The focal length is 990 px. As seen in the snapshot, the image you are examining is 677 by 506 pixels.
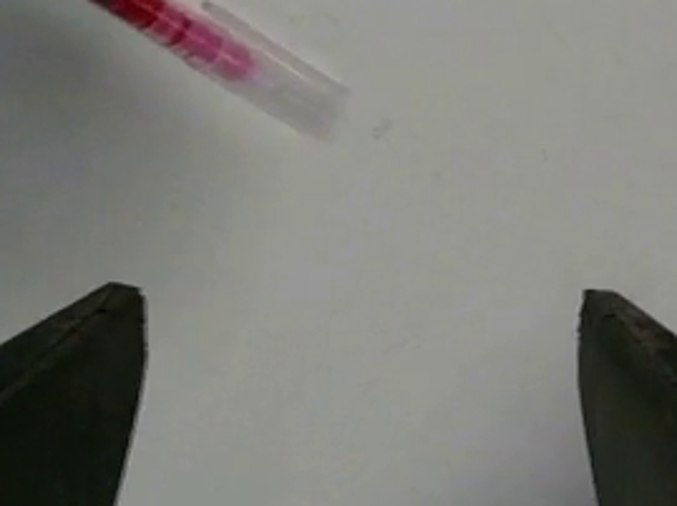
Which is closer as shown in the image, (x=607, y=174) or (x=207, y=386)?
(x=207, y=386)

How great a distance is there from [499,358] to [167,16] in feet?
0.570

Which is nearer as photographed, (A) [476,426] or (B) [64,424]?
(B) [64,424]

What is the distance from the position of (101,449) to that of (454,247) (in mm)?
181

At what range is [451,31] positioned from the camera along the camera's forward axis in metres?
0.254

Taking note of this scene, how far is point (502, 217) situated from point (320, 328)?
0.064 meters

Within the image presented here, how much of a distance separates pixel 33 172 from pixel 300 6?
0.072 m

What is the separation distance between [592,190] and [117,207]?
151mm

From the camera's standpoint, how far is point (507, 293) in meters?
0.319

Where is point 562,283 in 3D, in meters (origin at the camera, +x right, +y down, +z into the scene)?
(0.075, 0.010, 0.329)

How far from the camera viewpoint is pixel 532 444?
0.372 meters

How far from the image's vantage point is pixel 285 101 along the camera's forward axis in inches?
9.63

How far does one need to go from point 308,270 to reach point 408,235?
1.25 inches

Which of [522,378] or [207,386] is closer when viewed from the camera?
[207,386]

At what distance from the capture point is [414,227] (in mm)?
286

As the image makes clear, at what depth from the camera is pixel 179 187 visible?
0.808 ft

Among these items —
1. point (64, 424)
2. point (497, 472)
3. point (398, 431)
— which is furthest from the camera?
point (497, 472)

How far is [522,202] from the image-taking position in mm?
299

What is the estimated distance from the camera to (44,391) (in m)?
0.110

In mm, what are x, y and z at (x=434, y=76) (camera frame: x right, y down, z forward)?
(26, -47, 260)

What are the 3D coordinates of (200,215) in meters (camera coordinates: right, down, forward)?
(-0.035, -0.010, 0.253)

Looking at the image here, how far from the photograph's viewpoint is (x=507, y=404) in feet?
1.154

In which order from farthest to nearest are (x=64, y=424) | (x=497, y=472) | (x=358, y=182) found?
(x=497, y=472), (x=358, y=182), (x=64, y=424)
